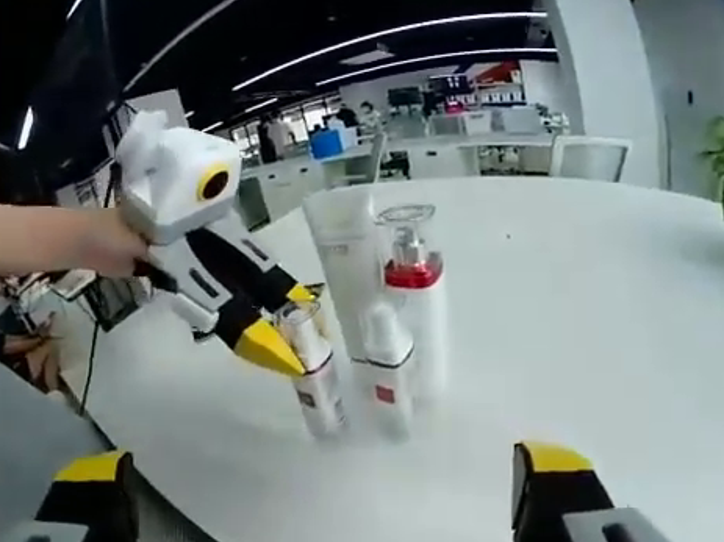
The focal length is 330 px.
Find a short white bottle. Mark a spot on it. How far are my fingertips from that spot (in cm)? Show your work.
Where the fingertips would meet: pixel (350, 441), depth ≈ 12.8 cm
Short white bottle: pixel (387, 338), depth ≈ 21.0 cm
Forward = object depth − fingertip depth = 21.0 − 12.8 = 8.2 cm
Right of the fingertips ≈ 3.0 cm
Down from the fingertips ≈ -3.6 cm
Total distance = √(forward² + right² + down²) = √(8.2² + 3.0² + (-3.6)²) = 9.4 cm
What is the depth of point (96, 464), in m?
0.080
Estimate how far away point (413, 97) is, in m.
4.272
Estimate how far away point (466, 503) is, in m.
0.185
